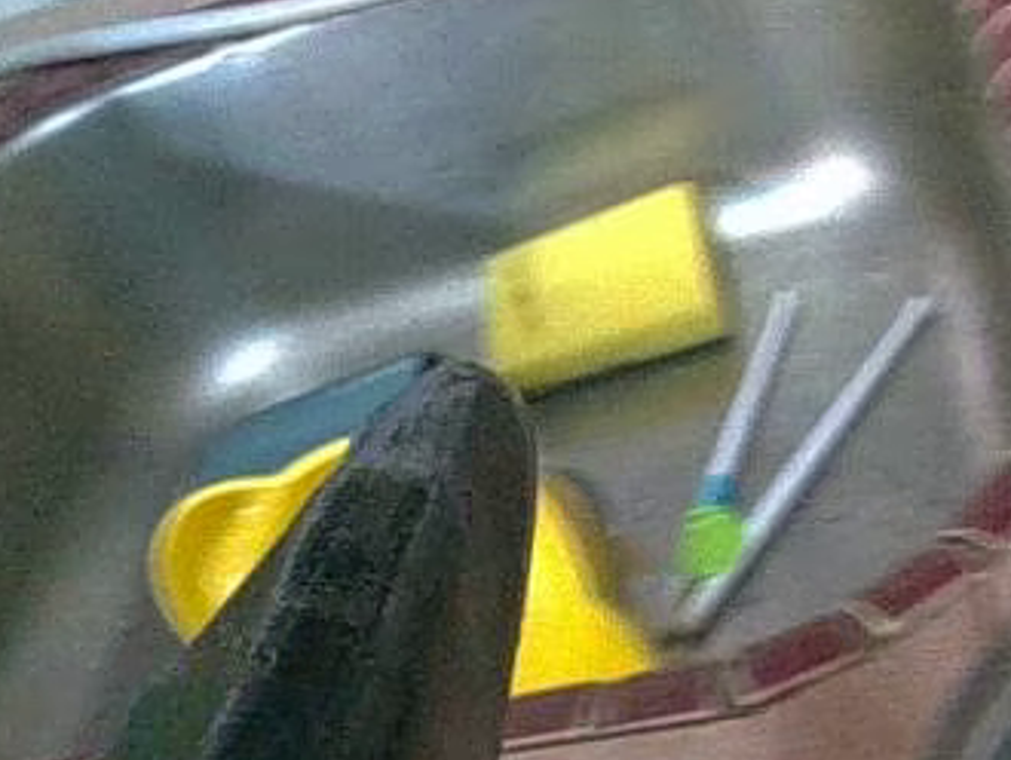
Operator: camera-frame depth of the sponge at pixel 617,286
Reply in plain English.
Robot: The sponge at pixel 617,286 sits 47.8 centimeters from the camera.
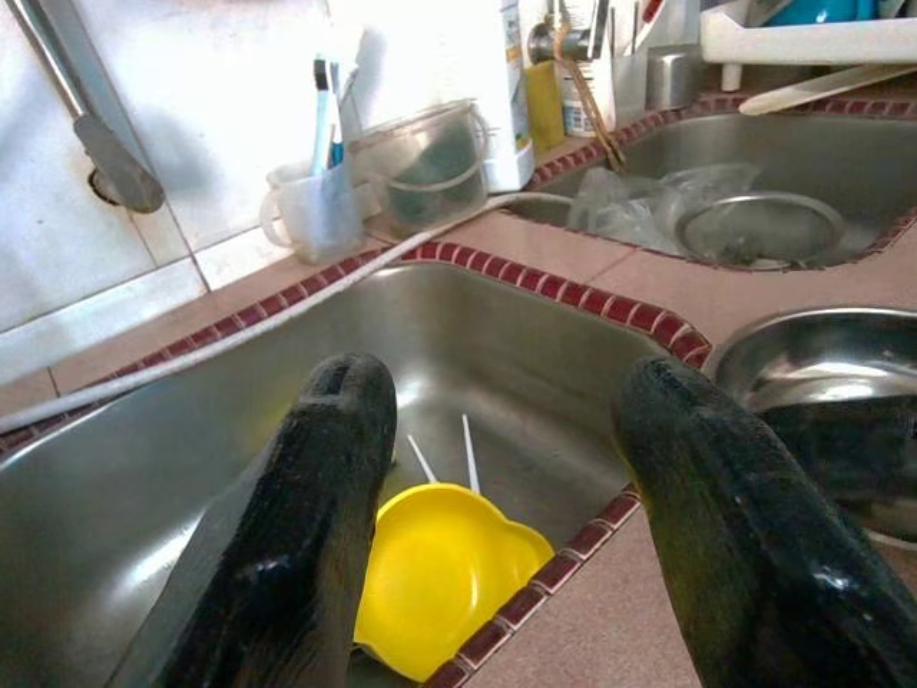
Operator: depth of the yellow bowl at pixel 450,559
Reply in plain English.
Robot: The yellow bowl at pixel 450,559 sits 36.9 centimeters from the camera.
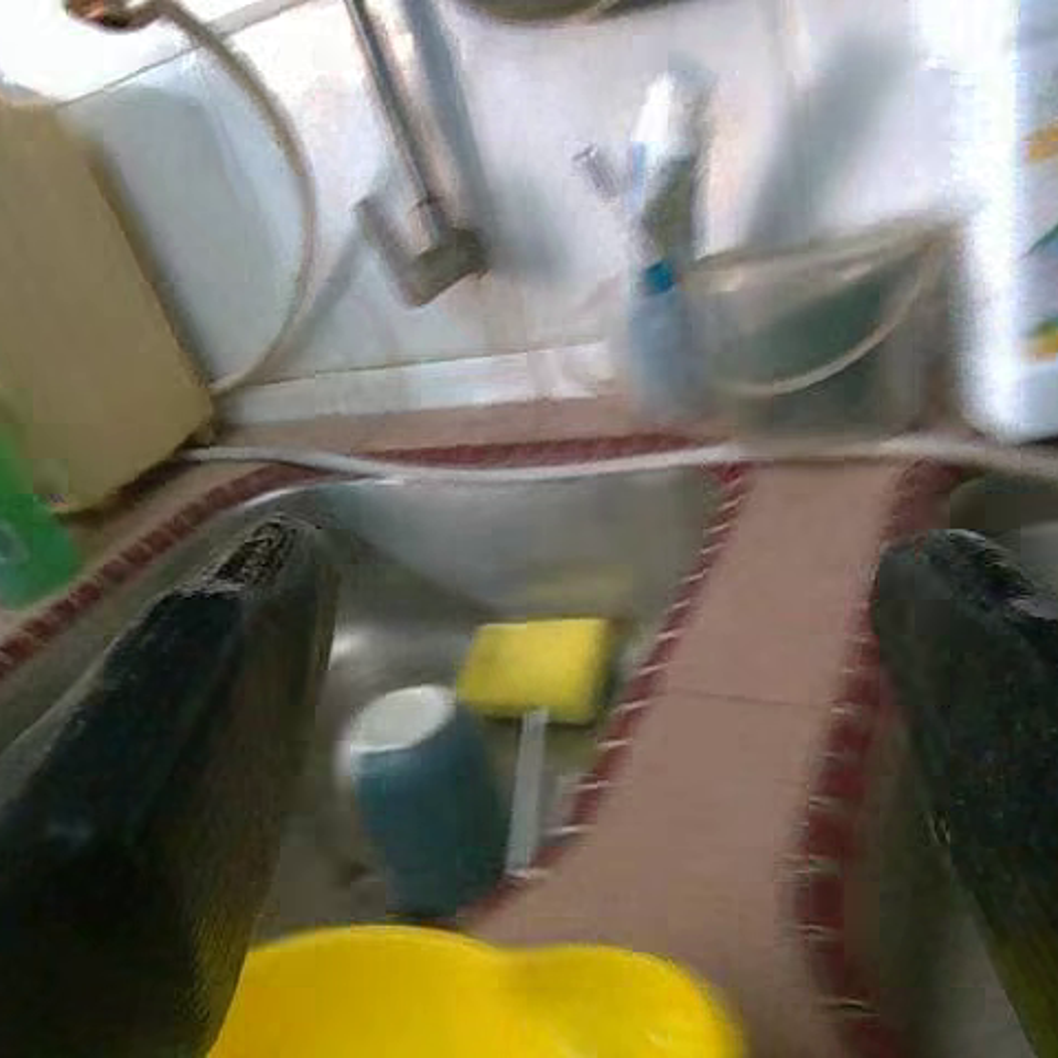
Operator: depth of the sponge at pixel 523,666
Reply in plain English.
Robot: The sponge at pixel 523,666 sits 57.1 centimeters from the camera.
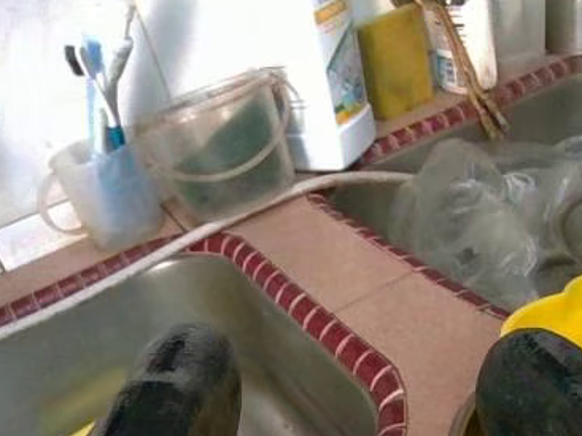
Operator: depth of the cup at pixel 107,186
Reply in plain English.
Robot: The cup at pixel 107,186 sits 50.3 centimeters from the camera.
